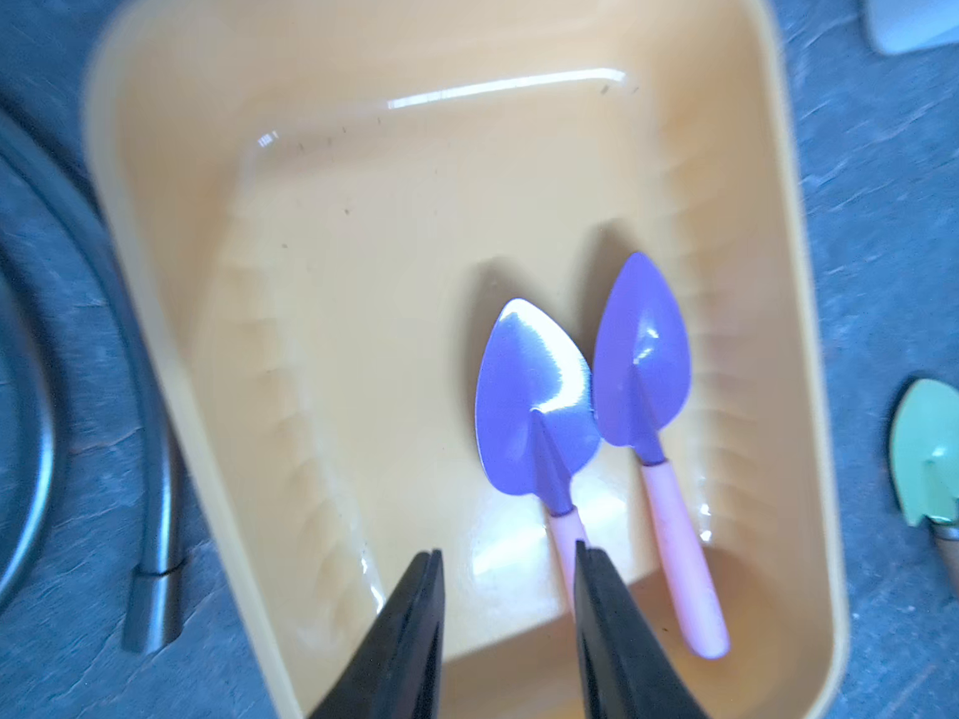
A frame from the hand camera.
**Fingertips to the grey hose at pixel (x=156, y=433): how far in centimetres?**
The distance separating the grey hose at pixel (x=156, y=433) from the fingertips is 18.0 centimeters.

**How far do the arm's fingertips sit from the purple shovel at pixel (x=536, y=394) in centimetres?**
Measured at the fingertips, my distance to the purple shovel at pixel (x=536, y=394) is 13.3 centimeters.

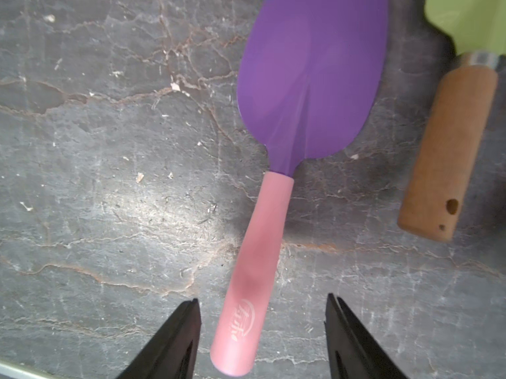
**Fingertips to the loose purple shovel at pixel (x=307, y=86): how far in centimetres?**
The distance separating the loose purple shovel at pixel (x=307, y=86) from the fingertips is 11.0 centimeters.

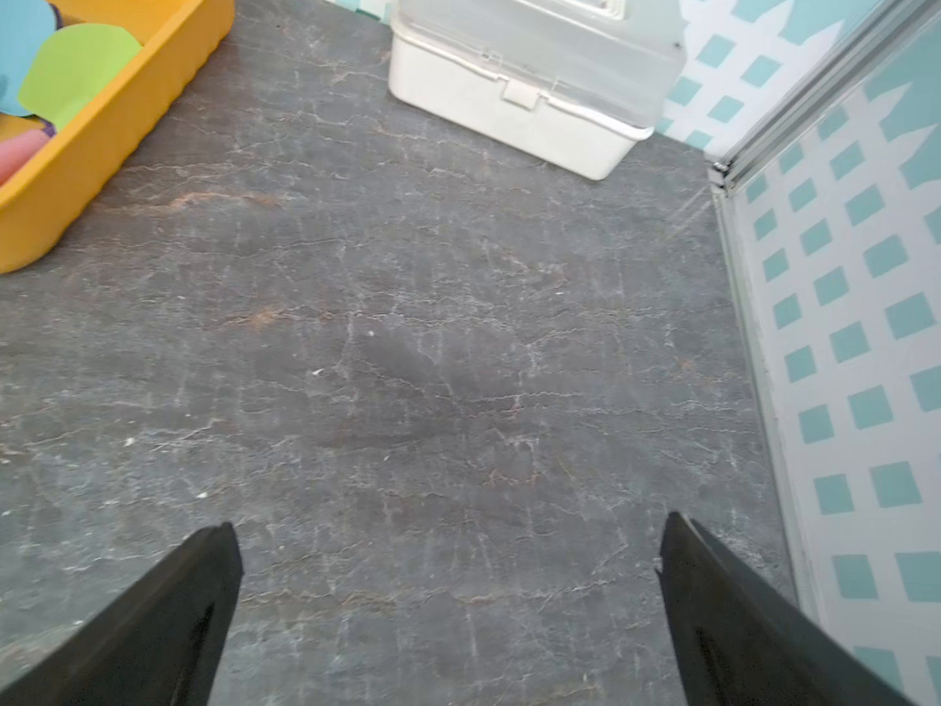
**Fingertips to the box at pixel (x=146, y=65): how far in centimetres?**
The distance separating the box at pixel (x=146, y=65) from the fingertips is 36.0 centimeters.

